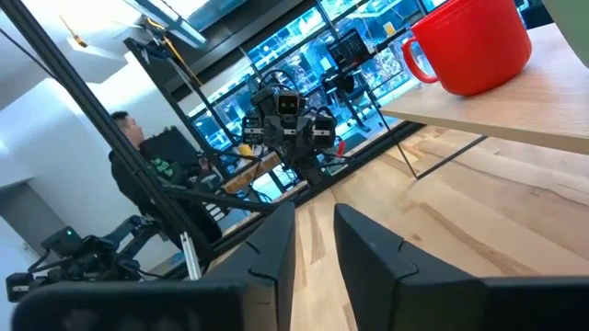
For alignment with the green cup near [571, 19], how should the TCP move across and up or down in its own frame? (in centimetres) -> right: 16.1 cm; up: 7.5 cm
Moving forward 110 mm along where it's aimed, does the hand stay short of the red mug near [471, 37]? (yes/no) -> yes
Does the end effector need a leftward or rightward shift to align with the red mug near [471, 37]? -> right
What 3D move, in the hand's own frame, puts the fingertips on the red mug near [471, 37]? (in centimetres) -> right: 14.9 cm; up: 7.0 cm; forward: 19.4 cm
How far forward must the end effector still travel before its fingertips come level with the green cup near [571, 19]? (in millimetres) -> ~109 mm
